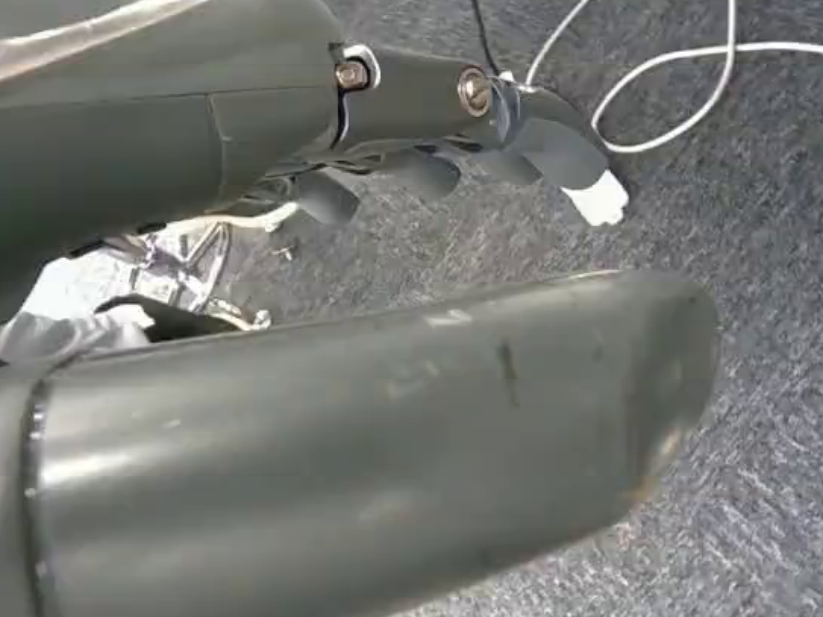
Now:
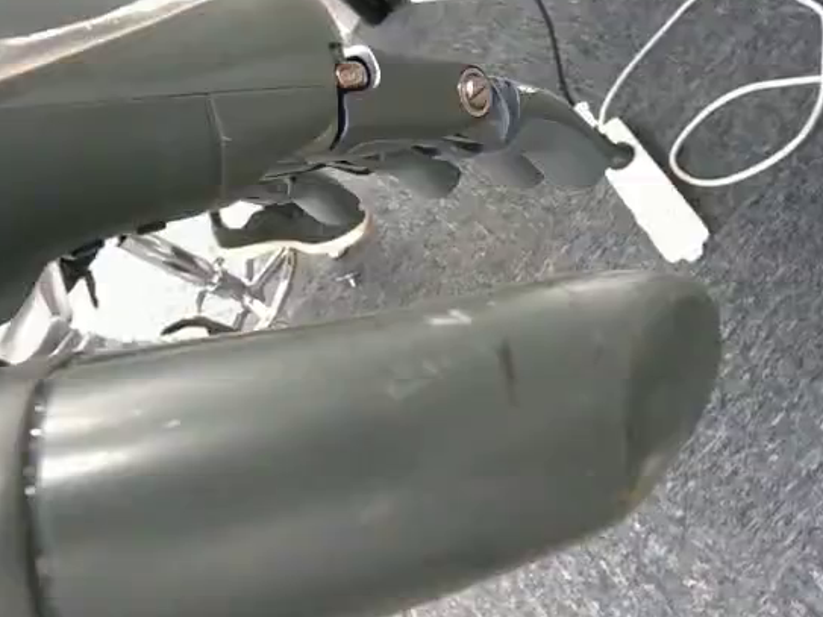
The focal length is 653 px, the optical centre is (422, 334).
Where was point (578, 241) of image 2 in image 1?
[507, 209]
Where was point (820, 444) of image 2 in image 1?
[729, 391]
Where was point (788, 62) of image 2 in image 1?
[699, 33]
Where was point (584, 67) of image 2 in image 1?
[510, 38]
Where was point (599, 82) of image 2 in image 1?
[524, 53]
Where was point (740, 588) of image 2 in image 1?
[660, 526]
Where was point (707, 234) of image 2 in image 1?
[626, 198]
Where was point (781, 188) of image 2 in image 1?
[693, 153]
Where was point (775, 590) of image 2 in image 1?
[691, 525]
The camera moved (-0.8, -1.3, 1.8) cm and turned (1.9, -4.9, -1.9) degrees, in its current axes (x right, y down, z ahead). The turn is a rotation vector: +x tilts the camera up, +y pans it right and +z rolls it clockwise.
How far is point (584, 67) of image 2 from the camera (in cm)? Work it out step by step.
Same point in image 1: (510, 38)
Lens distortion: small
With the camera's turn undone = (510, 38) rotated by (-1.9, 4.9, 1.9) degrees = (575, 63)
Disparity in x = 575 - 584 = -9 px, too small to triangulate
Depth by eye ≈ 84.2 cm
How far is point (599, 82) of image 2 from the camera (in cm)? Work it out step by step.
Same point in image 1: (524, 53)
Lens distortion: small
With the camera's turn undone = (524, 53) rotated by (-1.9, 4.9, 1.9) degrees = (589, 78)
Disparity in x = 589 - 599 = -10 px
Pixels from centre = 589 - 422 = 167 px
Depth = (focal length × move right - pixels from centre × move ahead) / disparity = (653 × (-0.8) - 167 × 1.8) / (-10) = (-522.4 - 300.6) / (-10) = -823 / (-10) = 82.3 cm
